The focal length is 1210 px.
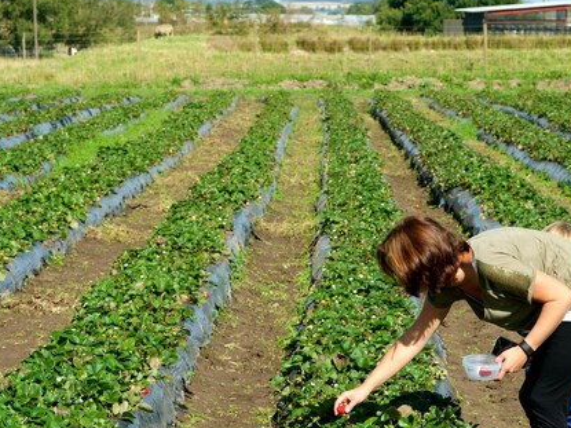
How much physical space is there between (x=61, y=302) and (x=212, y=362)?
8.92 feet

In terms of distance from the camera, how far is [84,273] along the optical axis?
1446cm

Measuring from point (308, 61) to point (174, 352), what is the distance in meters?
47.4

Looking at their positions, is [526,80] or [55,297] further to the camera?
[526,80]

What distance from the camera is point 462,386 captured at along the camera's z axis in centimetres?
1037

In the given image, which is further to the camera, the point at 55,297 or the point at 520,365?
the point at 55,297

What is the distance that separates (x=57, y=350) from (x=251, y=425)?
1655mm

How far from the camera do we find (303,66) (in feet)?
176

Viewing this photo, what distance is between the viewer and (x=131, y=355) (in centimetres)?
849

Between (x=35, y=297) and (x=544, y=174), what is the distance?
12.4 metres

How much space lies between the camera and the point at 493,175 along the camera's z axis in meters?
18.4

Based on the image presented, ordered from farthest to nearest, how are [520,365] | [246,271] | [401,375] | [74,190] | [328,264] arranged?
[74,190] → [246,271] → [328,264] → [401,375] → [520,365]

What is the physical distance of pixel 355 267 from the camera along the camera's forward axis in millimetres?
11203

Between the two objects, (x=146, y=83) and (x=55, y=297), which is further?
(x=146, y=83)

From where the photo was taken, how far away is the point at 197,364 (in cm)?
1055

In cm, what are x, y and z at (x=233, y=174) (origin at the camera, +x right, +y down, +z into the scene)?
(-81, -61, 1861)

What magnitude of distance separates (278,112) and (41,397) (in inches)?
1080

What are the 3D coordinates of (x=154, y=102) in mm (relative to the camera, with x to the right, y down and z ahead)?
(-4274, -3632, 39549)

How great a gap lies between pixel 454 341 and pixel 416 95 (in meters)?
34.2

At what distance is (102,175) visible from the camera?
757 inches

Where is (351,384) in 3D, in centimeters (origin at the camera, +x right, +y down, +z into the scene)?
(42, 108, 762)

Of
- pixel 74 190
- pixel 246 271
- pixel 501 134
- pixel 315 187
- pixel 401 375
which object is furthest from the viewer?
pixel 501 134

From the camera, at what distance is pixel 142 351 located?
875 centimetres
